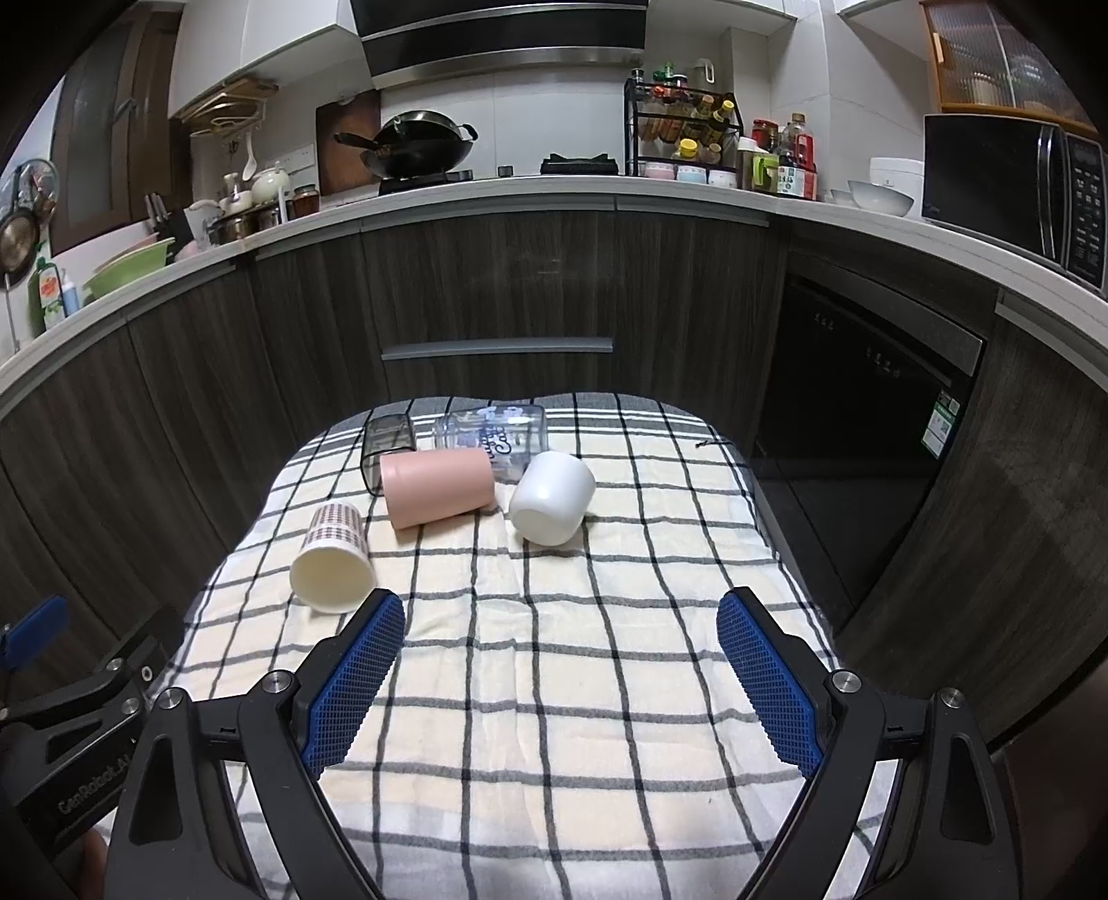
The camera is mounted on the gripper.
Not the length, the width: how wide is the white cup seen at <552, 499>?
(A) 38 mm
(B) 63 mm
(B)
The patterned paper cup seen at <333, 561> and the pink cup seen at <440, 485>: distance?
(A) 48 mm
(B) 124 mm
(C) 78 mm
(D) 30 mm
(B)
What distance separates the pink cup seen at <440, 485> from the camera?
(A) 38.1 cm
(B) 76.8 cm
(A)
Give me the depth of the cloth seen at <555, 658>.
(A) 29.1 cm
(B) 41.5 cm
(A)
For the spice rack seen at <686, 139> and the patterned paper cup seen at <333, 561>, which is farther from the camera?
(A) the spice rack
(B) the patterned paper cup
(A)
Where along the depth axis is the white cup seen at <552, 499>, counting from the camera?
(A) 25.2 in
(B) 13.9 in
(B)
